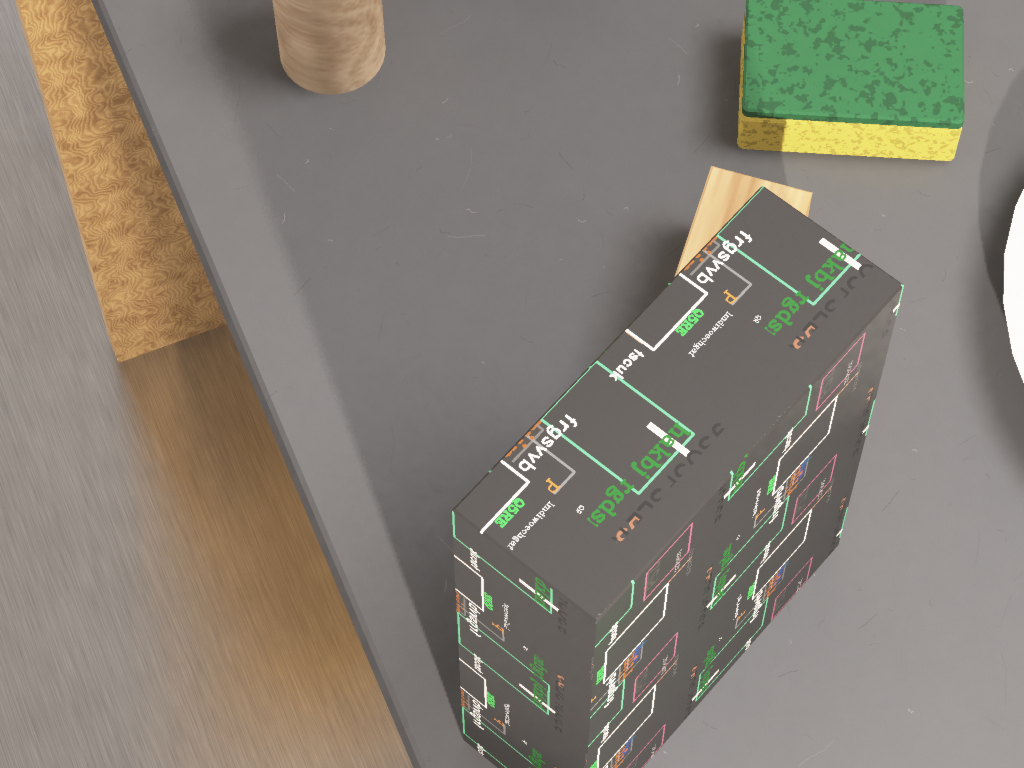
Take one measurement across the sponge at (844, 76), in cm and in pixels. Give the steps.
True size ≈ 9.2 cm
Endpoints: (740, 71), (963, 83)
Size in pixels = sqrt((963 - 740)^2 + (83 - 71)^2) = 223 px
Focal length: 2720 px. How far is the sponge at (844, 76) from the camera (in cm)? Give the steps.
Depth = focal length * true size / size in pixels = 2720 * 9.2 / 223 = 112.2 cm
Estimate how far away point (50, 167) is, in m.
2.045
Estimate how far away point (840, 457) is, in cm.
96.8
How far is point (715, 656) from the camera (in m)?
1.005
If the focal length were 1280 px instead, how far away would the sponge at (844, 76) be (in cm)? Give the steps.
Depth = focal length * true size / size in pixels = 1280 * 9.2 / 223 = 52.8 cm
